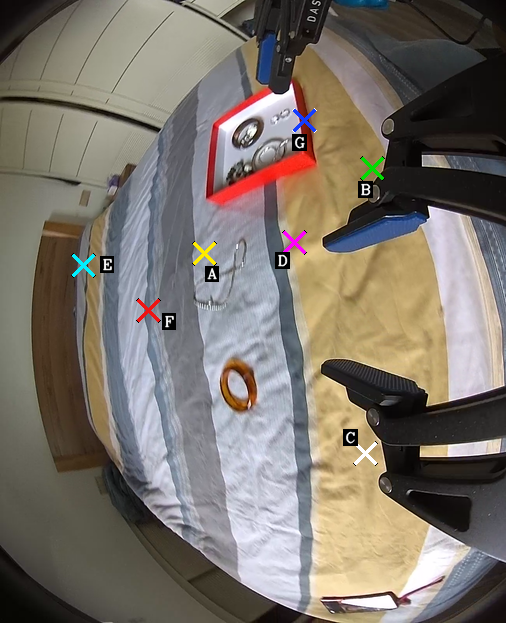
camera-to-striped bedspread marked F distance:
0.592 m
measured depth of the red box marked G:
0.275 m
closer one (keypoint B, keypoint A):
keypoint B
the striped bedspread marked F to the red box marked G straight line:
0.568 m
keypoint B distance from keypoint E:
1.657 m
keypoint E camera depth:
1.226 m
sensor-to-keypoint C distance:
0.221 m
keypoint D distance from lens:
0.299 m
